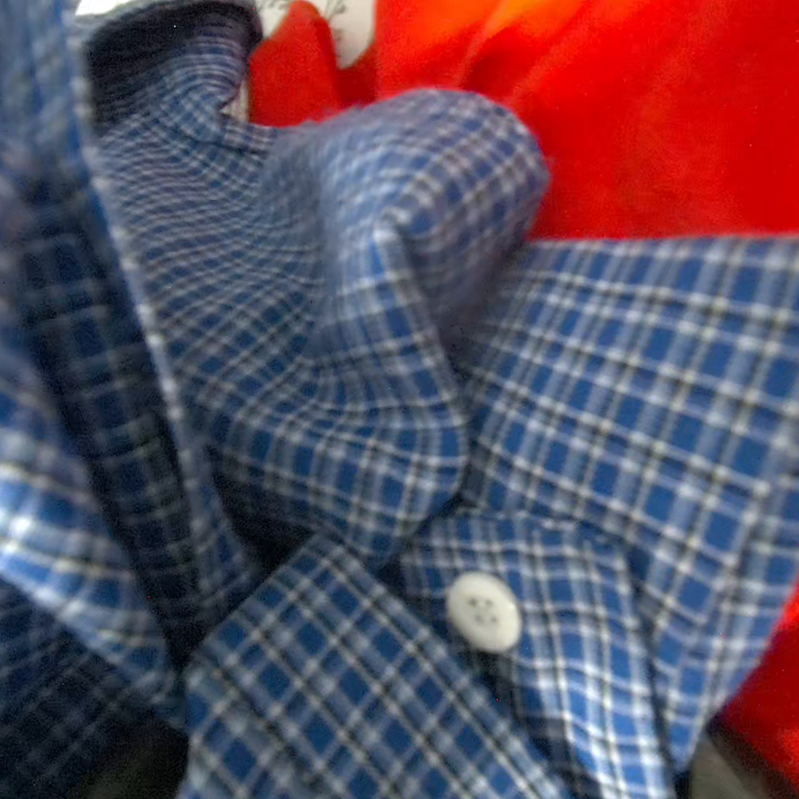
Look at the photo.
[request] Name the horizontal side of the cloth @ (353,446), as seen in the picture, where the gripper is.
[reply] Right.
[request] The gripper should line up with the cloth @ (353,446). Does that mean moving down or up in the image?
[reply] Up.
